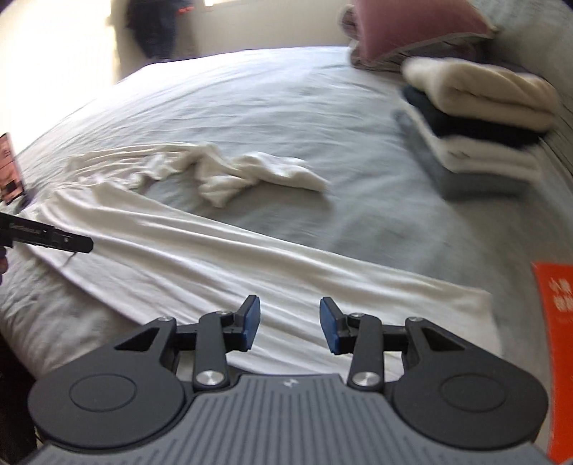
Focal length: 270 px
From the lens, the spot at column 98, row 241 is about 27.3 cm away.
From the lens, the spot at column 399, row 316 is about 18.5 cm away.
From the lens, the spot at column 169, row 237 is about 26.7 cm away.
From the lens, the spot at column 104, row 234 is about 28.3 cm away.
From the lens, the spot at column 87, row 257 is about 25.9 cm away.
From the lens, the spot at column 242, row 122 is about 47.7 cm away.
